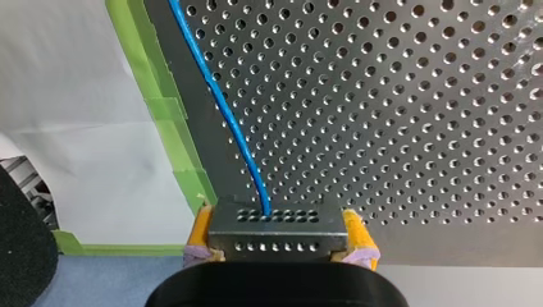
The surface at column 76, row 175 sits 0.533 metres from the camera.
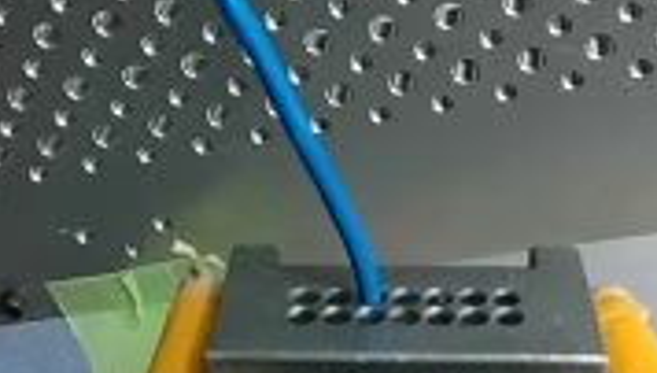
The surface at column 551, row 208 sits 0.361 metres from the camera.
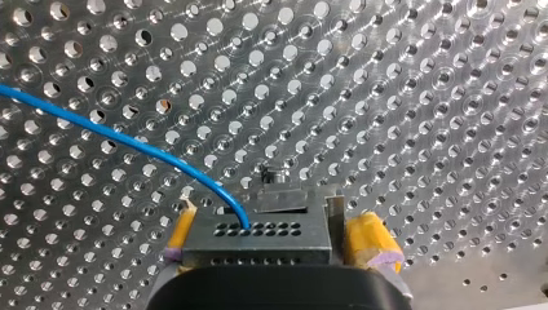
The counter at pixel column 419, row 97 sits 0.243 metres from the camera.
